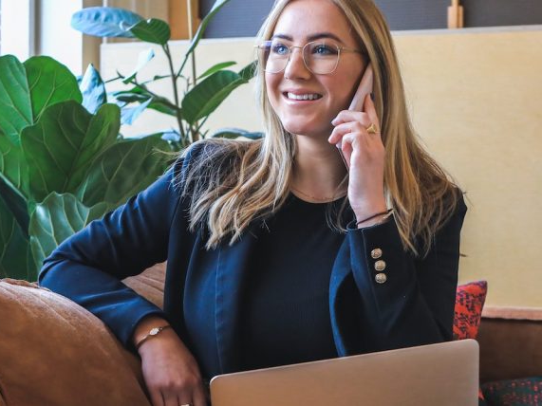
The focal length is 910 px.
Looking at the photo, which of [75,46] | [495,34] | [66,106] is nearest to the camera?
[66,106]

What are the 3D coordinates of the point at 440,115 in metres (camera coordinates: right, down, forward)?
(0.62, -0.32, 3.29)

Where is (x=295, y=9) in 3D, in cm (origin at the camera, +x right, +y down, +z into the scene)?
(4, -34, 160)

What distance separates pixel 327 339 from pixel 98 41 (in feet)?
9.89

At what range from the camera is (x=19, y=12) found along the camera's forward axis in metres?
4.02

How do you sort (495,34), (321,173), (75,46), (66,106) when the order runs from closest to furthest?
(321,173), (66,106), (495,34), (75,46)

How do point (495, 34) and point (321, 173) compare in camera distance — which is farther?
point (495, 34)

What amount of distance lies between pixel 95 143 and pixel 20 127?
0.72 feet

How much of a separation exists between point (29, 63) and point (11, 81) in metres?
0.07

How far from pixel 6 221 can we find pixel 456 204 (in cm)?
131

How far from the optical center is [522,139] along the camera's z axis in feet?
10.5

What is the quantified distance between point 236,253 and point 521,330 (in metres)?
0.91

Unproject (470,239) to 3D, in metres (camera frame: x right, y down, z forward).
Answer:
(0.73, 0.13, 3.31)

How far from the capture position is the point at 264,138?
1.74 m

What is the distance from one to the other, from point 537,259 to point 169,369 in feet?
7.24

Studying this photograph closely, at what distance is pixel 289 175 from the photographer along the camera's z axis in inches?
64.5

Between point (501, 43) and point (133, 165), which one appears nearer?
point (133, 165)

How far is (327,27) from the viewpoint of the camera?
1.59 meters

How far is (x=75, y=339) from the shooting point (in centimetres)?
121

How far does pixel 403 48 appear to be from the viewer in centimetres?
333

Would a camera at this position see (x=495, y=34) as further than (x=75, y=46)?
No

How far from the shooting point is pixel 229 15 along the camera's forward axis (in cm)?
458

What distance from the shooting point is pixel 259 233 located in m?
1.57
